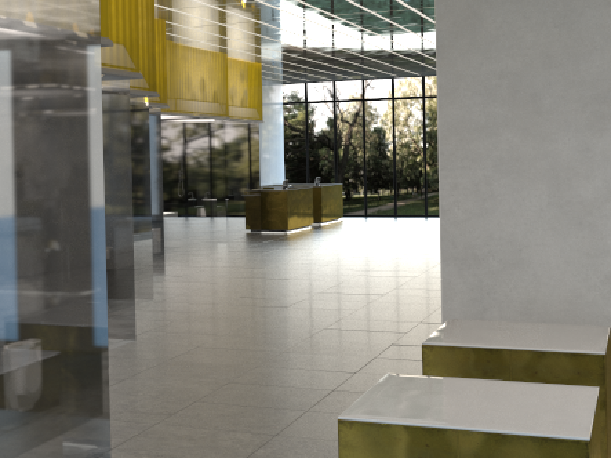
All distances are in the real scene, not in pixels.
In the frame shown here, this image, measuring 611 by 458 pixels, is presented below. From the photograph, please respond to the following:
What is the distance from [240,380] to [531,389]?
6.74 meters

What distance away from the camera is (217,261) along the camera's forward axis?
102ft

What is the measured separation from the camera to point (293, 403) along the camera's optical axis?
13.2m

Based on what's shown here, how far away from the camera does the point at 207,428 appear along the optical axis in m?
11.9

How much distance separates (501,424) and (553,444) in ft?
1.04

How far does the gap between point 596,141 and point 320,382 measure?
13.5 feet

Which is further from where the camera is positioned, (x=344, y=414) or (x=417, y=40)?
(x=417, y=40)

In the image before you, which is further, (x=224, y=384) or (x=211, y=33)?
(x=211, y=33)

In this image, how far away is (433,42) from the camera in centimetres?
3658

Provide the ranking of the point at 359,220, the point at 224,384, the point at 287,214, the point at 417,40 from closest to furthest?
the point at 224,384
the point at 417,40
the point at 287,214
the point at 359,220

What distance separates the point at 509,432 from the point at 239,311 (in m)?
14.2

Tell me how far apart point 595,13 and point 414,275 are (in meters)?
15.3

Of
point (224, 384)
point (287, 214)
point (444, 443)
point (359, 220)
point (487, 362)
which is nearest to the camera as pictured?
point (444, 443)

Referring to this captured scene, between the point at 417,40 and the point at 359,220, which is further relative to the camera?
the point at 359,220

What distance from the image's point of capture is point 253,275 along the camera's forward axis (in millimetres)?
27422

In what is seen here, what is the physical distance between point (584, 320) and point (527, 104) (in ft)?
7.17

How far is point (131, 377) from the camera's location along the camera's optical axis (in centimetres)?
1449

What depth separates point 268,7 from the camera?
26.2 m

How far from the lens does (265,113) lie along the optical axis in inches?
2006

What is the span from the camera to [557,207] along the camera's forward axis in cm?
1278

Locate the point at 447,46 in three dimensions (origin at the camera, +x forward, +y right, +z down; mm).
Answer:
(12916, 1383, -1882)

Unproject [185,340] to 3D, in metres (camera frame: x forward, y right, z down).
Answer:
(17.59, -1.75, 1.64)

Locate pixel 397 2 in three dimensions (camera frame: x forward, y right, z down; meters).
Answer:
(26.53, 1.87, -4.85)
